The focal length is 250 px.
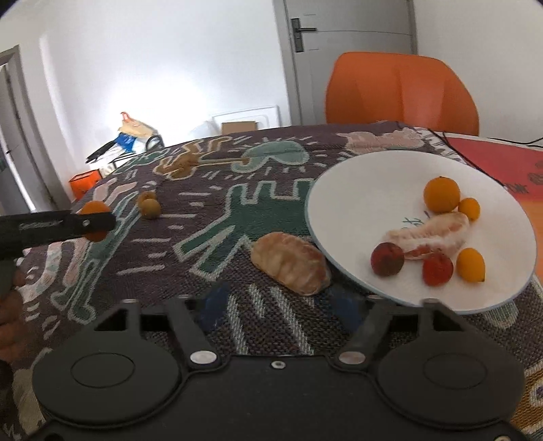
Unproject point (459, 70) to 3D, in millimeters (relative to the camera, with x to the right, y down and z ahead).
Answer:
(865, -740, 810)

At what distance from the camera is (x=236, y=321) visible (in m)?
0.166

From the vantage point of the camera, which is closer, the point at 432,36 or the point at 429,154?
the point at 429,154

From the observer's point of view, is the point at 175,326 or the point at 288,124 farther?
the point at 288,124

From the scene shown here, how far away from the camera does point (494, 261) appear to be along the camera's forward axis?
0.146 metres

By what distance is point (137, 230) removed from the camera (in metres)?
0.274

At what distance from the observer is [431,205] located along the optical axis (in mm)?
210

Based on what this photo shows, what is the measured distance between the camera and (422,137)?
1.168 feet

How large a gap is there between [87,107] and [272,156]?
7.545ft

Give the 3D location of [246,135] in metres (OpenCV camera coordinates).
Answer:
(-0.064, -0.178, 0.483)

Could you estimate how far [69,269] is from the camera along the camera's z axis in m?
0.233

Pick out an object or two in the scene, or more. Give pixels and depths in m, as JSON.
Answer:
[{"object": "orange chair", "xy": [400, 92], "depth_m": 0.619}, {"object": "pomelo segment", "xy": [431, 237], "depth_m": 0.171}, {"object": "white plate", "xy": [356, 183], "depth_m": 0.242}]

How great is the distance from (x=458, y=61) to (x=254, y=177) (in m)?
1.236

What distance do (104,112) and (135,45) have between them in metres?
0.660

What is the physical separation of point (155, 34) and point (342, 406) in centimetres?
203.0

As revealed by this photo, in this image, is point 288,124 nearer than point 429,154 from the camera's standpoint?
No

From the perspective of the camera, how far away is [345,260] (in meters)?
0.162

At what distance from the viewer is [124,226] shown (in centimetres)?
28.3
